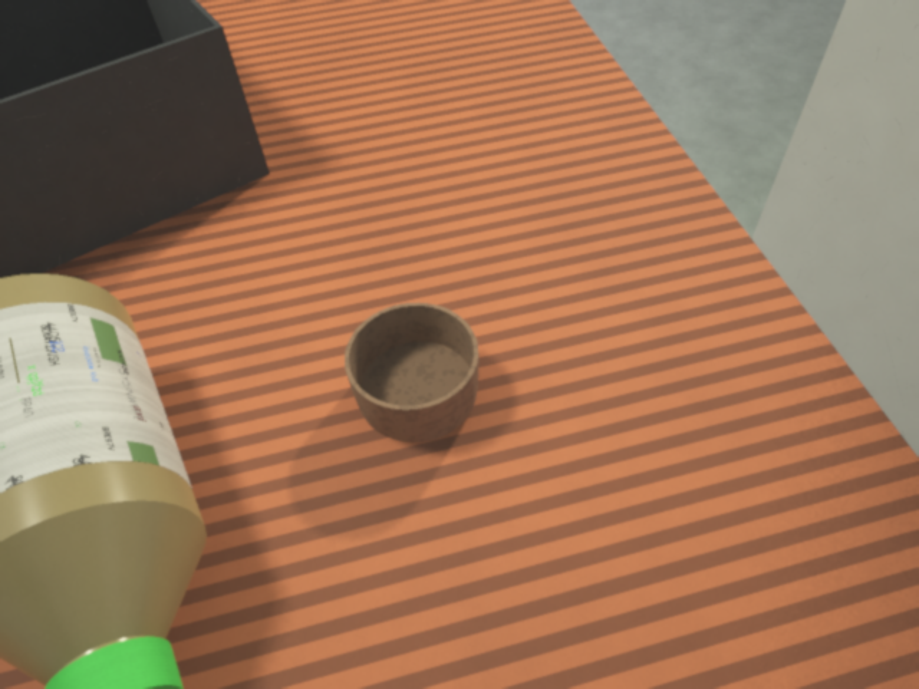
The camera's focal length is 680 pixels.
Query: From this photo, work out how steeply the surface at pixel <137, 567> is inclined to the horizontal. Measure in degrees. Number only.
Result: 57
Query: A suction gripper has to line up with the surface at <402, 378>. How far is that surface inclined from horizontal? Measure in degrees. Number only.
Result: 0
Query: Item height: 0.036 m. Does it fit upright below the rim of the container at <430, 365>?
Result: No.
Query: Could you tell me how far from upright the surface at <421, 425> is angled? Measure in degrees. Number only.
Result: 2
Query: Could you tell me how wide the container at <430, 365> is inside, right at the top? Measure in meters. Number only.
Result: 0.045
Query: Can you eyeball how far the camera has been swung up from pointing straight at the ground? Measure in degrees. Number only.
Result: 38
